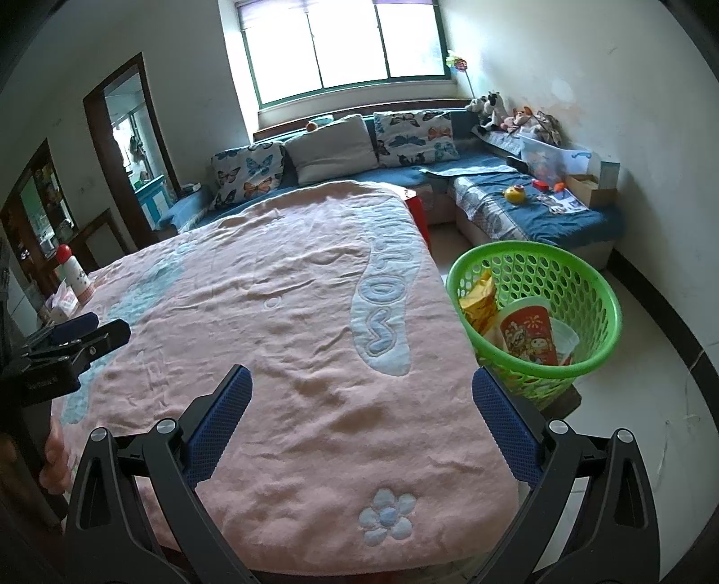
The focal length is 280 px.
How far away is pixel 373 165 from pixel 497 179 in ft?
2.906

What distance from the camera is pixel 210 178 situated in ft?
6.379

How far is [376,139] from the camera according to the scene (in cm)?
185.5

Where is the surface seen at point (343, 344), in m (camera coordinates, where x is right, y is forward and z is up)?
(-0.019, 0.281, -0.056)

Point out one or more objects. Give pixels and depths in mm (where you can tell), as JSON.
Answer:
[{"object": "red cap", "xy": [64, 253]}, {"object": "red printed paper cup", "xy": [528, 333], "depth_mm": 312}, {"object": "green plastic basket", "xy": [605, 288]}, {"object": "yellow packet", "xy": [479, 301], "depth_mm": 334}, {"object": "pink blanket", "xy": [292, 315], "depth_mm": 326}, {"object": "tissue pack", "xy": [63, 301]}]

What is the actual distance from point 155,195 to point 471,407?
4.081m

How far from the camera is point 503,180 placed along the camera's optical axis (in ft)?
4.369

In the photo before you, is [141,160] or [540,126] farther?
[141,160]

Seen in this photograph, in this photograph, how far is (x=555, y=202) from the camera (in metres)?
1.062

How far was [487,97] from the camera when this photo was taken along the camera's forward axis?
1671 mm

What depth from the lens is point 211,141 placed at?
1.809 metres

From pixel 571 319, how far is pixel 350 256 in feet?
1.307

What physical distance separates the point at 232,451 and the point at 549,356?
37.0 cm

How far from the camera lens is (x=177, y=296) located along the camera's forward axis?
0.410 m

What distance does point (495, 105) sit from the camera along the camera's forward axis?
1.618 meters

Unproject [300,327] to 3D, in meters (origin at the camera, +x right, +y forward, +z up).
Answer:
(-0.070, 0.309, -0.043)

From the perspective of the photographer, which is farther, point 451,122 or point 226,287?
point 451,122

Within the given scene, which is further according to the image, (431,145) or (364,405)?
(431,145)
